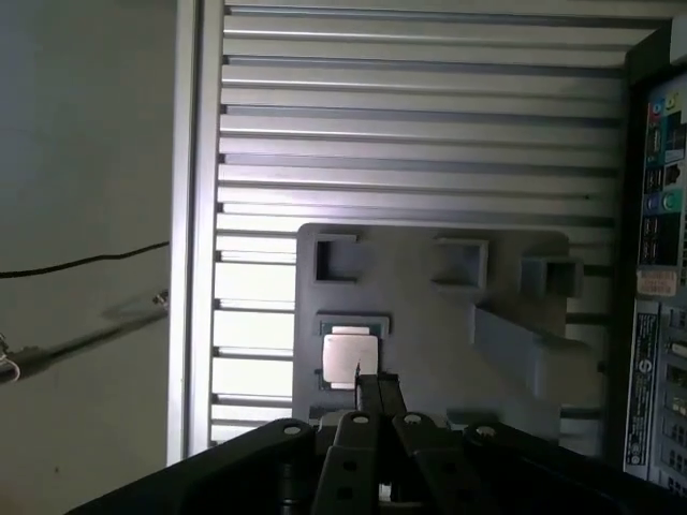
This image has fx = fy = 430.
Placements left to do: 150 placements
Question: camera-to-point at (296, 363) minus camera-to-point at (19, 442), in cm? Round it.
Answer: -88

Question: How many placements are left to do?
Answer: There are 150 placements left to do.

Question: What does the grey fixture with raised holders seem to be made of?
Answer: It seems to be made of grey plastic.

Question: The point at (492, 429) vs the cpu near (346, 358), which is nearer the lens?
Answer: point at (492, 429)

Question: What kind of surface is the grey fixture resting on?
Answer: A slotted metal table

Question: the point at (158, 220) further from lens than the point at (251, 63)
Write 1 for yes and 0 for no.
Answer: 1

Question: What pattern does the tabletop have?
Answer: Parallel horizontal grooves

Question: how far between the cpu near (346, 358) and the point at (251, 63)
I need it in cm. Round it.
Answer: 25

